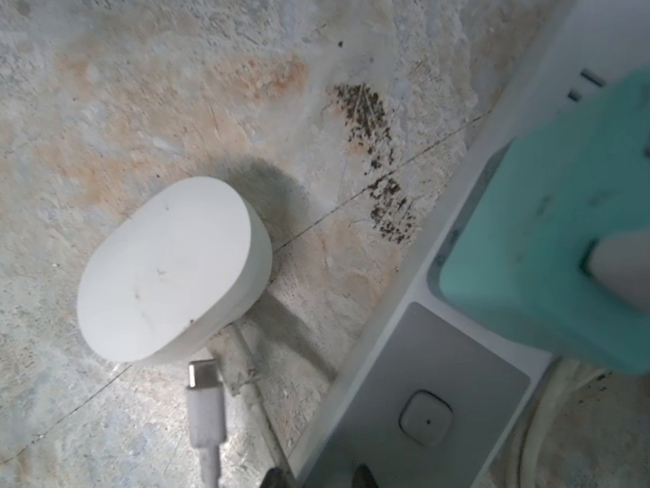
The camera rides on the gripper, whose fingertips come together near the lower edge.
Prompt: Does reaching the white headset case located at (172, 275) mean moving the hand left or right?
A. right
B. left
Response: B

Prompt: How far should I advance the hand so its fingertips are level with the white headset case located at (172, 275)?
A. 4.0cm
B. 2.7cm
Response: B

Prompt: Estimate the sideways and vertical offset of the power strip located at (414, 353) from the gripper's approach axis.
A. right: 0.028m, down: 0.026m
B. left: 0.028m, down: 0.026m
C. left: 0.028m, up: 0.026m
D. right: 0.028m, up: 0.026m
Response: D

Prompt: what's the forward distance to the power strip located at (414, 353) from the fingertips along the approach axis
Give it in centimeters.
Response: 1.9cm

